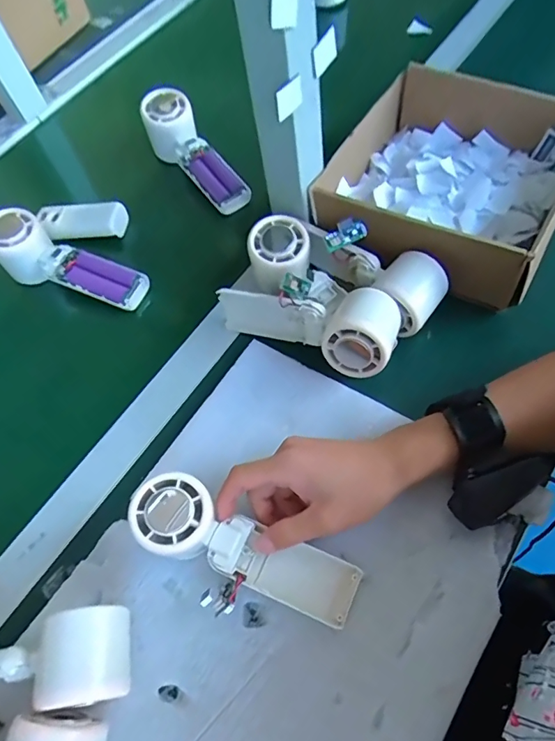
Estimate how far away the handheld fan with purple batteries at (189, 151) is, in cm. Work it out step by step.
Edge pixels: (149, 91), (232, 214)
True span ≈ 17.1 cm
Span in pixels = √((232 − 149)² + (214 − 91)²) = 148 px
Focal length ≈ 470 px
Distance = focal length × true span / span in pixels = 470 × 17.1 / 148 = 54.3 cm
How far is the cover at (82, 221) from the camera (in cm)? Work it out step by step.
Edge pixels: (37, 218), (129, 215)
True span ≈ 10.1 cm
Span in pixels = √((129 − 37)² + (218 − 215)²) = 92 px
Distance = focal length × true span / span in pixels = 470 × 10.1 / 92 = 51.6 cm
